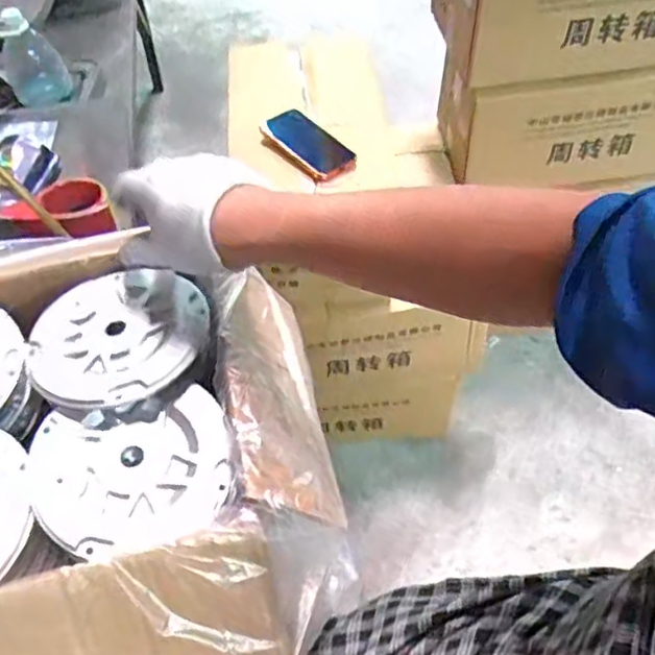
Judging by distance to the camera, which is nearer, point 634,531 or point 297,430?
point 297,430

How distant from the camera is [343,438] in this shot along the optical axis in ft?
4.49

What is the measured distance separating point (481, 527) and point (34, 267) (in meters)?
1.05

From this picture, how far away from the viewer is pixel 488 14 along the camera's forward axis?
1.00m

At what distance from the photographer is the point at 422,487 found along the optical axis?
1.35 m

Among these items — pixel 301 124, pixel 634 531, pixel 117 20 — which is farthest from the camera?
pixel 117 20

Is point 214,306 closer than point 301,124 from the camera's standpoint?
Yes

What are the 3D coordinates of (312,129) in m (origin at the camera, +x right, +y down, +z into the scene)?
(-0.022, -0.294, 0.995)

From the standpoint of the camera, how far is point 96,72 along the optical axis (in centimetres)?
146.1

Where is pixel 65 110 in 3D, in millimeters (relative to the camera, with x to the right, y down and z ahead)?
(-415, -344, 1059)

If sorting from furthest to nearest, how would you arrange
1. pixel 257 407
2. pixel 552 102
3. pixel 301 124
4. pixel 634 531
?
pixel 634 531 → pixel 552 102 → pixel 301 124 → pixel 257 407

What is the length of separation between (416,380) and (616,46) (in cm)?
65.6

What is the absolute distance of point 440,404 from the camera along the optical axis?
1.38m

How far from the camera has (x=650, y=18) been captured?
0.99 metres

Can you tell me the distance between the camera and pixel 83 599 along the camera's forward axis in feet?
1.30

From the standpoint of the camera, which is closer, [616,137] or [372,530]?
[616,137]

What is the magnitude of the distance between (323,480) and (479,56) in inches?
33.00

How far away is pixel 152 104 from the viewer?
2.23m

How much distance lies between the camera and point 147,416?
0.48 m

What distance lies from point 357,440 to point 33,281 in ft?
3.05

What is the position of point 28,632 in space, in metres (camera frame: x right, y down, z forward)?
(-0.174, 0.178, 0.390)

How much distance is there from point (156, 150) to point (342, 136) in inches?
39.32

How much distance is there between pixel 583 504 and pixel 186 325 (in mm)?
1088
